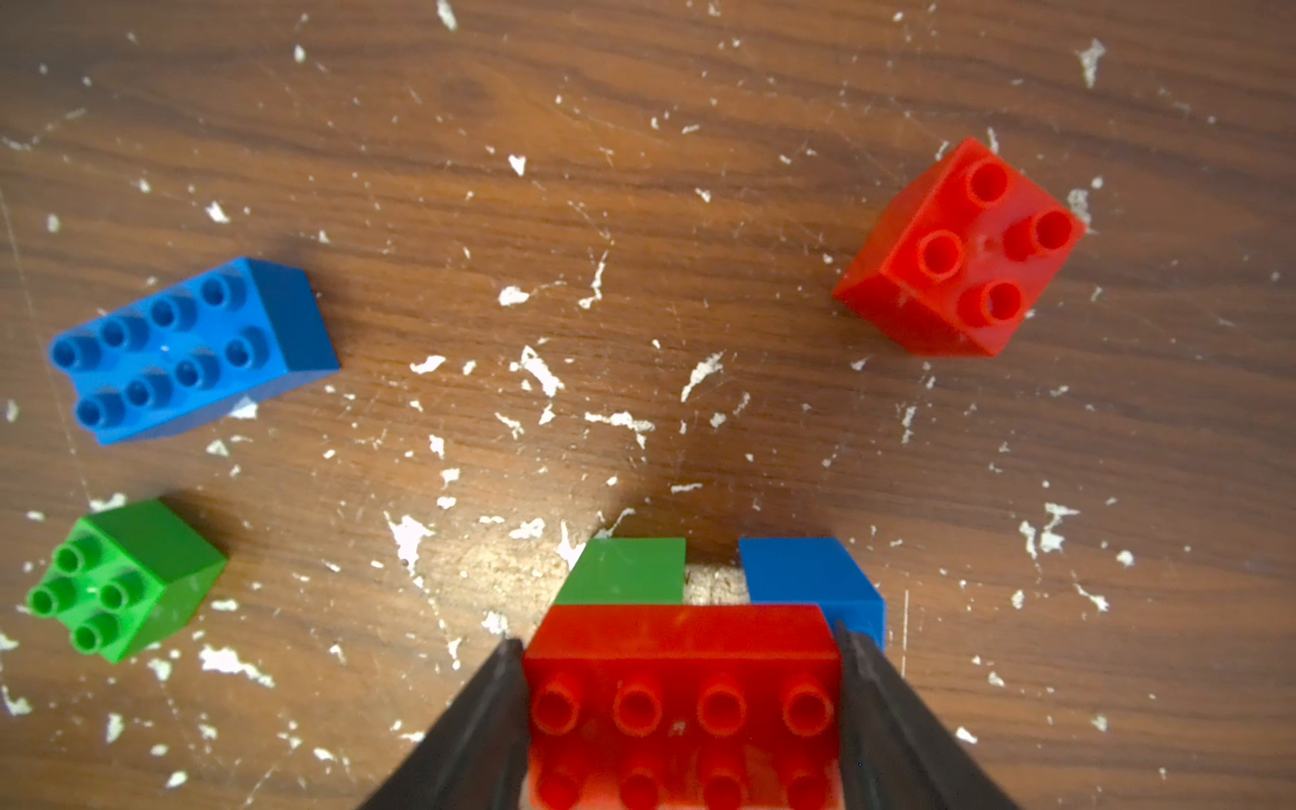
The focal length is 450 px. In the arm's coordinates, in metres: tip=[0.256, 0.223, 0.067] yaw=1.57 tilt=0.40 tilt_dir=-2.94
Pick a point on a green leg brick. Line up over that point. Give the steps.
Green leg brick: pixel (628, 569)
Spot straight below the gripper: (671, 668)
Gap right in the image: about -0.014 m
Gap up in the image: about 0.008 m
Image right, in the arm's axes = (cos(yaw), sin(yaw)) = (cos(1.57), sin(1.57)) = (0.001, 1.000)
Image up, in the arm's axes = (-sin(yaw), cos(yaw)) = (-1.000, 0.001)
Move = gap right * image right + gap up * image up = -0.014 * (0.001, 1.000) + 0.008 * (-1.000, 0.001) = (-0.008, -0.014) m
New position = tip + move = (0.256, 0.223) + (-0.008, -0.014) = (0.248, 0.209) m
Length of the move = sqrt((-0.008)^2 + (-0.014)^2) = 0.016 m
Lined up before moving (within 0.02 m)? 0.016 < 0.02, so yes
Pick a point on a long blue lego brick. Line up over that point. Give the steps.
Long blue lego brick: pixel (798, 569)
Spot straight below the gripper: (671, 668)
Gap right in the image: about 0.032 m
Gap up in the image: about 0.009 m
Image right, in the arm's axes = (cos(yaw), sin(yaw)) = (cos(1.57), sin(1.57)) = (0.001, 1.000)
Image up, in the arm's axes = (-sin(yaw), cos(yaw)) = (-1.000, 0.001)
Move = gap right * image right + gap up * image up = 0.032 * (0.001, 1.000) + 0.009 * (-1.000, 0.001) = (-0.009, 0.032) m
New position = tip + move = (0.256, 0.223) + (-0.009, 0.032) = (0.247, 0.255) m
Length of the move = sqrt((-0.009)^2 + 0.032^2) = 0.033 m
Lined up before moving (within 0.02 m)? 0.033 >= 0.02, so no
